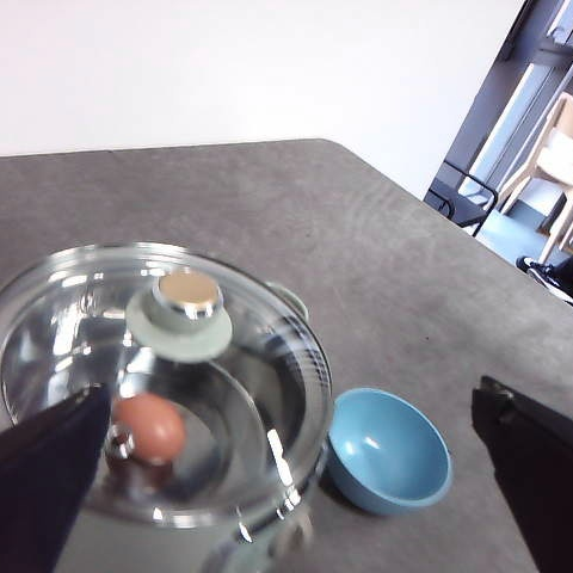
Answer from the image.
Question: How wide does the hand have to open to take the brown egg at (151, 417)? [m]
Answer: around 0.036 m

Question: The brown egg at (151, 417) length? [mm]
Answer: around 54 mm

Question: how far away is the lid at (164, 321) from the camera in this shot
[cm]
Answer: around 34.2 cm

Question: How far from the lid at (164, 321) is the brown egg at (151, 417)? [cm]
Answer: around 9.3 cm

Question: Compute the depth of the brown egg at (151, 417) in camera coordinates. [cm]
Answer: around 39.5 cm

